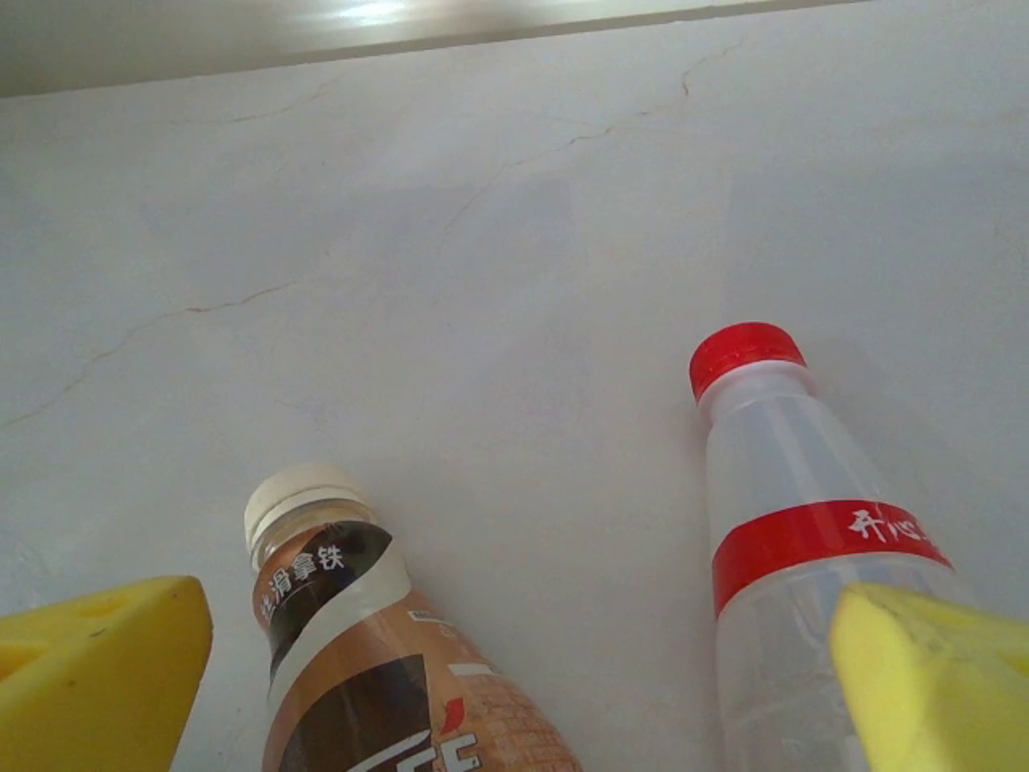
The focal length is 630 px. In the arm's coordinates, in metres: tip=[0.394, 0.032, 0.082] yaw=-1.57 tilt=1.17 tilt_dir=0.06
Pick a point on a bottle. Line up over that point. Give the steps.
Bottle: at (806, 518)
Spot straight below the gripper: (565, 720)
Offset right in the picture ≈ 0.052 m
Offset up in the picture ≈ 0.025 m
Picture right, in the arm's axes = (cos(yaw), sin(yaw)) = (cos(-1.57), sin(-1.57)) = (0.001, -1.000)
Picture up, in the arm's axes = (-sin(yaw), cos(yaw)) = (1.000, 0.001)
Move = offset right × picture right + offset up × picture up = 0.052 × (0.001, -1.000) + 0.025 × (1.000, 0.001) = (0.025, -0.052) m
New position = tip + move = (0.394, 0.032) + (0.025, -0.052) = (0.419, -0.020) m
Distance to move = √(0.025² + (-0.052)²) = 0.058 m
Lined up already (within 0.02 m)? 0.058 ≥ 0.02, so no
